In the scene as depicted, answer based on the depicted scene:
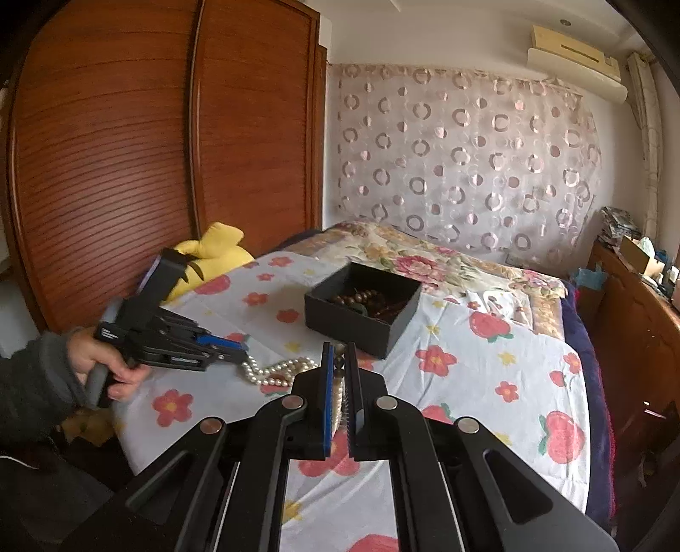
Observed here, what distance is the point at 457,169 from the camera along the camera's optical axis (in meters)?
1.738

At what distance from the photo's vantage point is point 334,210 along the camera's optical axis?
244.4cm

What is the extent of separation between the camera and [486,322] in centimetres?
38.3

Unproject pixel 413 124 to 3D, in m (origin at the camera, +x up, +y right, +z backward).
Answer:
(1.295, 0.594, -1.739)

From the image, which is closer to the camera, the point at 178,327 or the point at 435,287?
the point at 178,327

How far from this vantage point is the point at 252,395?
0.862ft

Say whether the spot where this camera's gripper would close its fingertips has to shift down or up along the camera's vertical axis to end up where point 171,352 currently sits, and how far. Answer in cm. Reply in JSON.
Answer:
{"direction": "down", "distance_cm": 2.4}

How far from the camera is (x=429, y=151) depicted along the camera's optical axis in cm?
178.1

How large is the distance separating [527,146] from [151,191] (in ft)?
7.394

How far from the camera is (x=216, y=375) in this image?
0.930 ft

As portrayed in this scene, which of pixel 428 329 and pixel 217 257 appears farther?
pixel 217 257

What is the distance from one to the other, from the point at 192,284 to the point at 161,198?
0.367 metres

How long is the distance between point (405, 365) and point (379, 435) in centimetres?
25.8

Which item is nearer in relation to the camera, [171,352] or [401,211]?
[171,352]

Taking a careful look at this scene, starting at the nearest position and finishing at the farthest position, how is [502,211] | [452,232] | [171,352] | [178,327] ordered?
[171,352] → [178,327] → [502,211] → [452,232]

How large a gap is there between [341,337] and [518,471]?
0.303 meters

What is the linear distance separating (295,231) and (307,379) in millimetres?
1392

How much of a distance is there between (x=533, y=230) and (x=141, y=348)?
2.244m

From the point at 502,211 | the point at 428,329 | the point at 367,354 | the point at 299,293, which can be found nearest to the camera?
the point at 367,354

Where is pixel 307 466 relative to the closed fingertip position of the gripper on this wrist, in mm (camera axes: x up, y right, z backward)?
(-127, -29, -66)

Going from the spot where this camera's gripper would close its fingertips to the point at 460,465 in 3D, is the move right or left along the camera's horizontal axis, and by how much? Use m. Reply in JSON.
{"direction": "right", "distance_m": 0.032}

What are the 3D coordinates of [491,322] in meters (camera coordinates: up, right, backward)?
(-0.061, 0.255, -0.381)

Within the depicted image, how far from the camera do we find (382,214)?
87.75 inches

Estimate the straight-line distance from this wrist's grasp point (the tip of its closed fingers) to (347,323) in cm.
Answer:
19.5

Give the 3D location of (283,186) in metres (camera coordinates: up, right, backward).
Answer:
(0.506, -0.278, -1.235)

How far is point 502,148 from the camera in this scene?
1.469 metres

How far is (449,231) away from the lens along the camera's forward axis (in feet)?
6.515
